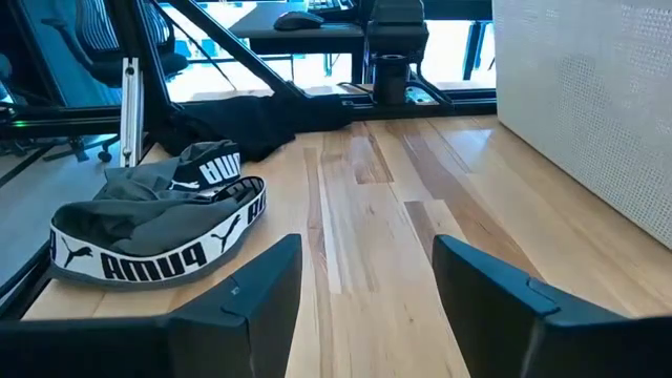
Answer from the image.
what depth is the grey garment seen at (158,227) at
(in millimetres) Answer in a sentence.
It's about 251 millimeters away.

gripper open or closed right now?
Open

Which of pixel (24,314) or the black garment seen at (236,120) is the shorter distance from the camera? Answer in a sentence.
Pixel (24,314) sits closer.

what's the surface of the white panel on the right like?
It's covered in a grid of small dots or holes.

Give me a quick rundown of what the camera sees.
A light wooden tabletop fills most of the view, with dark grey clothing with a white branded waistband on the left and a black cloth behind it. A white perforated panel stands on the right and black gripper fingers show at the bottom. Behind the table there's a black frame, an office chair and a desk with a computer mouse in front of bright windows.

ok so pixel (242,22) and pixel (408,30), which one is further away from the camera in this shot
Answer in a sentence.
Pixel (242,22) is more distant.

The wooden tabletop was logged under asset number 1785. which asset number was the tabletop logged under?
The tabletop was logged under asset number 1785.

